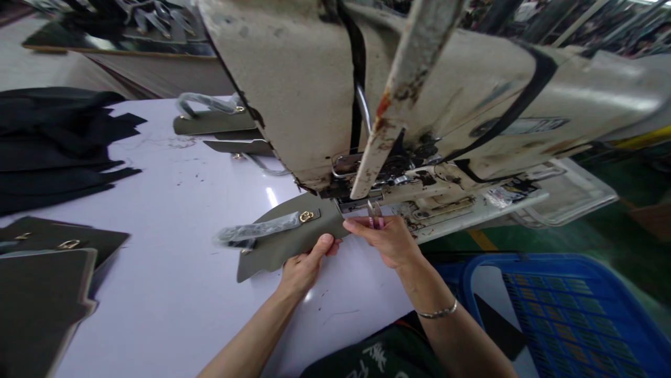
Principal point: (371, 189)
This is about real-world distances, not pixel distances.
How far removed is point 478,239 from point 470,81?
1596mm

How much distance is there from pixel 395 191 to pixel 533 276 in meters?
0.824

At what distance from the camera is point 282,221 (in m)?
0.240

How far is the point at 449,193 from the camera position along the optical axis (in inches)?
14.41

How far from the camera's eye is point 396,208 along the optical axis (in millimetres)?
453

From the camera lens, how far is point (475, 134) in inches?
5.09

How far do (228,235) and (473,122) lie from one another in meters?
0.312

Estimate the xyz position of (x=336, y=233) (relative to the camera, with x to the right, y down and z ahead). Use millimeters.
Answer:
(-52, 89, 248)

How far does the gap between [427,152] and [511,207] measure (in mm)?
603

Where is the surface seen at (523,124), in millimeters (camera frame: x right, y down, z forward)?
(124, -70, 134)

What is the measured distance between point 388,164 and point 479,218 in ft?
1.659

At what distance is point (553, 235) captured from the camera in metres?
1.632

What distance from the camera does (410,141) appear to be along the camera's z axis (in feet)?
0.396

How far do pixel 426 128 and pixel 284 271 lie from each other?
0.286 m

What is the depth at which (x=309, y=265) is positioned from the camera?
217mm

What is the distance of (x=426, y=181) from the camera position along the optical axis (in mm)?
335

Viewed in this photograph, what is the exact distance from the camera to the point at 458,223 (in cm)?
47.0

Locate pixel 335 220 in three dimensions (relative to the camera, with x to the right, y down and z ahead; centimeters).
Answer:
(-5.3, 6.3, 24.6)
